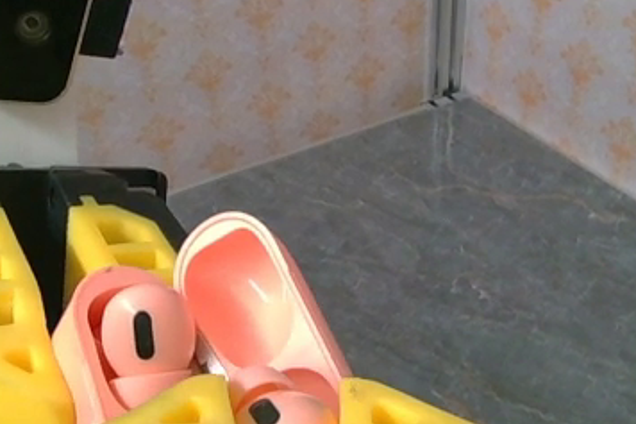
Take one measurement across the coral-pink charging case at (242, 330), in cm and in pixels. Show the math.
Physical span ≈ 2.1 cm
Opposite edges: (200, 352), (312, 296)
Span in pixels = sqrt((312 - 200)^2 + (352 - 296)^2) = 125 px
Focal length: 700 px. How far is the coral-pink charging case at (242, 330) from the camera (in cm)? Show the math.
Distance from the camera = focal length * physical span / span in pixels = 700 * 2.1 / 125 = 11.8 cm
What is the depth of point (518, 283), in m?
0.62
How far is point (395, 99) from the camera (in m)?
0.98
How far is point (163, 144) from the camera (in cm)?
84.6
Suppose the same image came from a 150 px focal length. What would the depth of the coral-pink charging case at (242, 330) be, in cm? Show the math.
Distance from the camera = focal length * physical span / span in pixels = 150 * 2.1 / 125 = 2.5 cm
